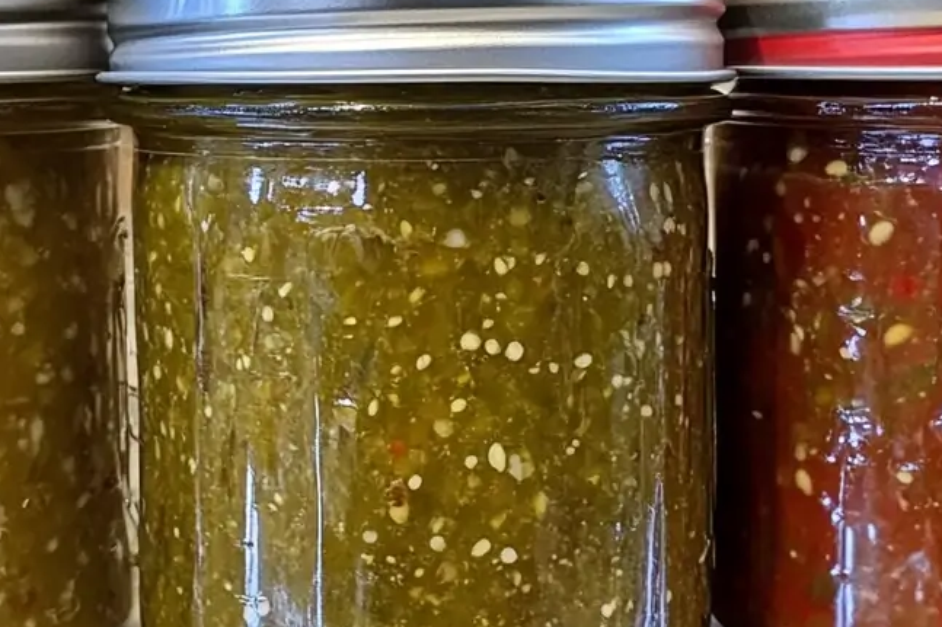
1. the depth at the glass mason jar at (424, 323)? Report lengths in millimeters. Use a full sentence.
From where the picture was taken, the glass mason jar at (424, 323) is about 305 millimeters away.
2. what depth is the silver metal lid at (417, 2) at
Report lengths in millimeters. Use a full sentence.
From where the picture was taken, the silver metal lid at (417, 2) is about 300 millimeters away.
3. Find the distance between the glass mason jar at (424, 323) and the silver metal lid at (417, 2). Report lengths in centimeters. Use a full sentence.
Between the glass mason jar at (424, 323) and the silver metal lid at (417, 2), the distance is 3.9 centimeters.
